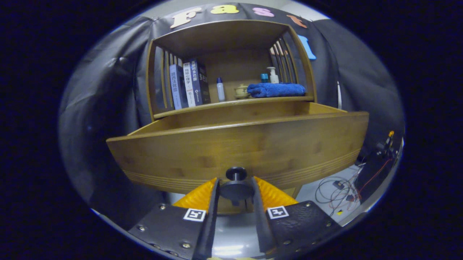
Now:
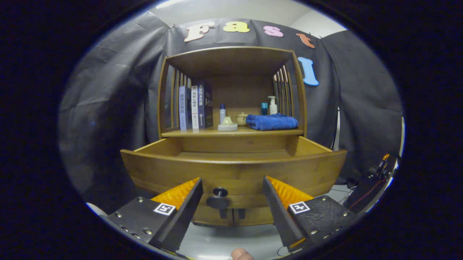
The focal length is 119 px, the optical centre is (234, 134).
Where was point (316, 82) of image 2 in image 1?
[313, 56]
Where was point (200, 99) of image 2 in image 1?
[194, 74]
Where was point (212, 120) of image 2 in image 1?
[209, 97]
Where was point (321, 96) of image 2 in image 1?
[320, 70]
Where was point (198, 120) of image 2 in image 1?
[194, 97]
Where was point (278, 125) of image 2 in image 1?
[286, 90]
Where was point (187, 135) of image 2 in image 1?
[184, 111]
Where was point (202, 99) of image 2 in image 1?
[196, 74]
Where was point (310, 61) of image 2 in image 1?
[305, 38]
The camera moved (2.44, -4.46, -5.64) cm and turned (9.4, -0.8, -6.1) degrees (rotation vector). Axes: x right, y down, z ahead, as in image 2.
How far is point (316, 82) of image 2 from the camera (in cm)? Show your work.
Same point in image 1: (313, 56)
Lens distortion: too large to triangulate
Depth by eye ≈ 70.0 cm
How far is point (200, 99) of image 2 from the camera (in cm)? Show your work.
Same point in image 1: (194, 74)
Lens distortion: too large to triangulate
Depth by eye ≈ 55.4 cm
